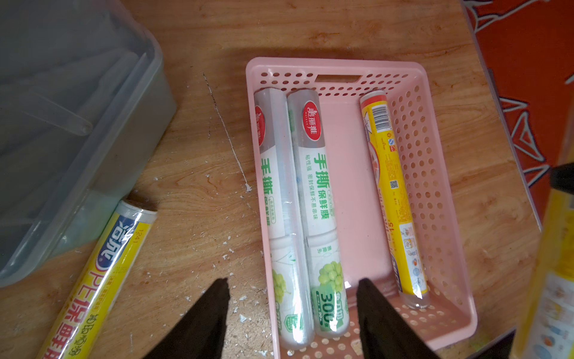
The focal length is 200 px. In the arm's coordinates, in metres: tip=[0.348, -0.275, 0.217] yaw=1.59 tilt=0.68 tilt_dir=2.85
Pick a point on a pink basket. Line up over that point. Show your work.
Pink basket: at (350, 186)
Where the gripper would land: (254, 239)
Gap right in the picture ≈ 0.153 m
Gap up in the picture ≈ 0.073 m
Picture right, in the arm's axes = (cos(yaw), sin(yaw)) = (cos(1.59), sin(1.59)) = (-0.019, 1.000)
Picture up, in the arm's axes = (-sin(yaw), cos(yaw)) = (-1.000, -0.019)
Move = gap right × picture right + gap up × picture up = 0.153 × (-0.019, 1.000) + 0.073 × (-1.000, -0.019) = (-0.076, 0.152) m
Goal = tip + move = (0.348, -0.275) + (-0.076, 0.152) = (0.272, -0.123) m
Distance to move = √((-0.076)² + 0.152²) = 0.170 m
Lined up before moving (within 0.02 m)? 0.170 ≥ 0.02, so no
